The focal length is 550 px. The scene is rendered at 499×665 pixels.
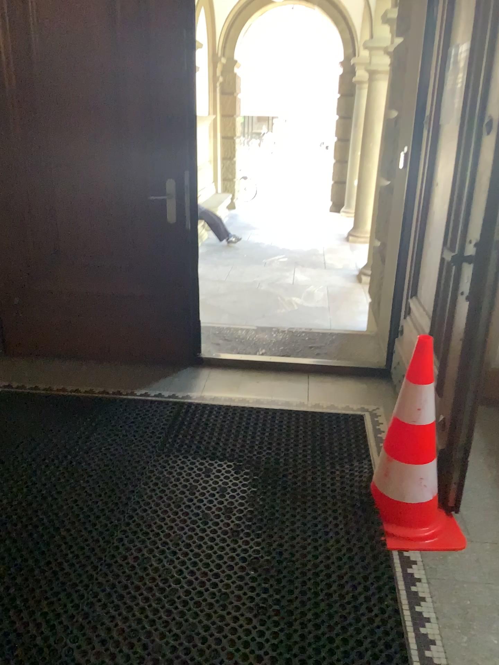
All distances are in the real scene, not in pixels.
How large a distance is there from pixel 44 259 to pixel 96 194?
0.53 meters

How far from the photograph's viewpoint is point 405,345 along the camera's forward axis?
2.95 meters

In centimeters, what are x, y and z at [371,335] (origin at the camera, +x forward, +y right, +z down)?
(385, 86, 7)

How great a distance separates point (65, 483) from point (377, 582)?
1.31m

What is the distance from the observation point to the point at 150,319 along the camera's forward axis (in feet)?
11.1

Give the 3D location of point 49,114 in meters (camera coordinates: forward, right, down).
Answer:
(3.05, -1.10, -1.16)

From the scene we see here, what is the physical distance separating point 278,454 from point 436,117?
67.0 inches

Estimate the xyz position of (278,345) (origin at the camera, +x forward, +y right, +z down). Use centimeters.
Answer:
(367, 20, 13)

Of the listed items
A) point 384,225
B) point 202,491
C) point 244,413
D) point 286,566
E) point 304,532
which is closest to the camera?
point 286,566

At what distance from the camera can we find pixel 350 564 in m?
1.92

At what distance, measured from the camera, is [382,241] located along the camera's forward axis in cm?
454

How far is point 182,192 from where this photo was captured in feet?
10.1

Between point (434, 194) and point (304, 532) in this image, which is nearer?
point (304, 532)

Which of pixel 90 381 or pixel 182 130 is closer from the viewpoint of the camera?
pixel 182 130

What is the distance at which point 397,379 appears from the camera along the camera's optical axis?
129 inches

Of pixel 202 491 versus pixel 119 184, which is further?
pixel 119 184

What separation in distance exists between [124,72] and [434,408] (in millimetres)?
2297

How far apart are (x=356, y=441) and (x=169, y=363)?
1.31m

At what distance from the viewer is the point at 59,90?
3002 millimetres

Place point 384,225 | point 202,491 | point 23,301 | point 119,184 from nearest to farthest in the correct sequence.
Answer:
point 202,491, point 119,184, point 23,301, point 384,225

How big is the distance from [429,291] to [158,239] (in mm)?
1556

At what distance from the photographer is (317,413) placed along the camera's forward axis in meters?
2.92

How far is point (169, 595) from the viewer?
179 centimetres
